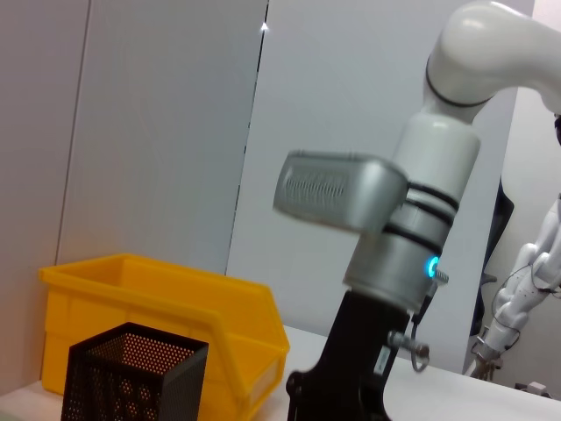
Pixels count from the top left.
**Question:** pixel (124, 159) further from lens than pixel (500, 131)
**Answer:** No

**Question:** pixel (319, 331) further from lens than pixel (124, 275)
**Answer:** Yes

**Question:** pixel (144, 352) further from lens than pixel (185, 88)
**Answer:** No

